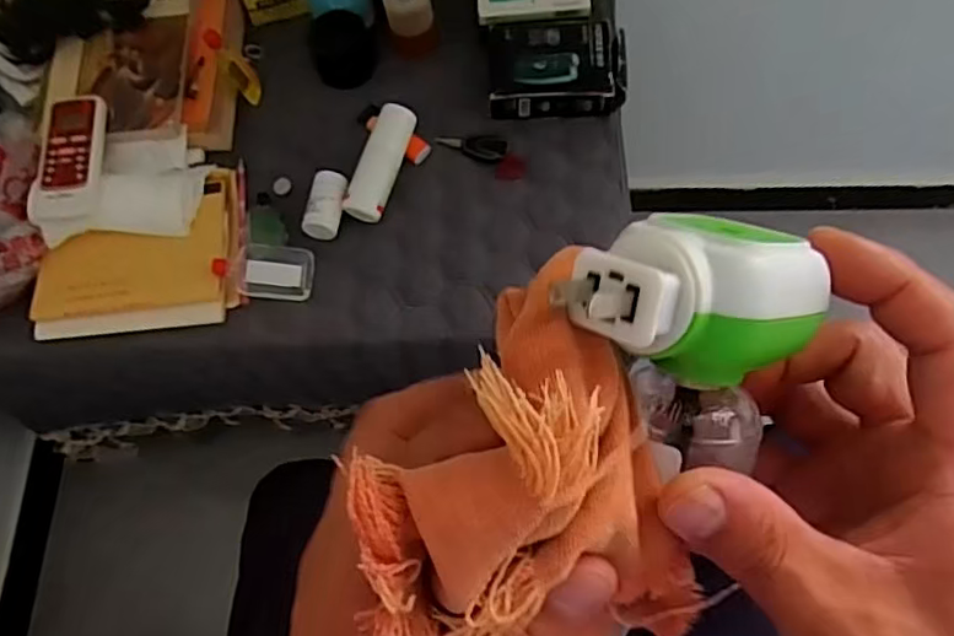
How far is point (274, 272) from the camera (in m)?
0.688
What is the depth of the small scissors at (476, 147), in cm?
73.6
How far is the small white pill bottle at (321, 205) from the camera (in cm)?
71.2
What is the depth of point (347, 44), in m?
0.739
